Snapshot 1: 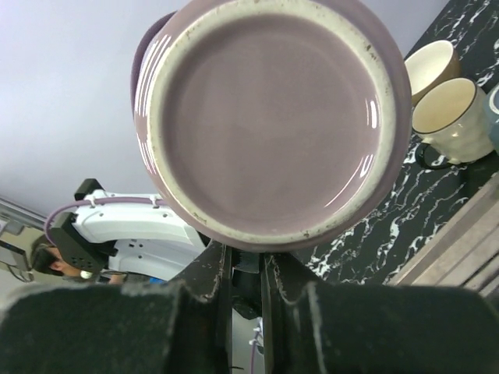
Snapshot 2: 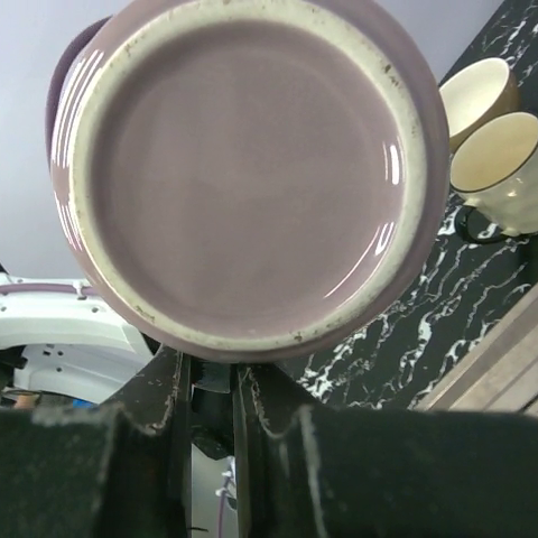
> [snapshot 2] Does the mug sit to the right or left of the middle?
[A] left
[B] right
[B] right
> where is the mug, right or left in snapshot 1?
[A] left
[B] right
[B] right
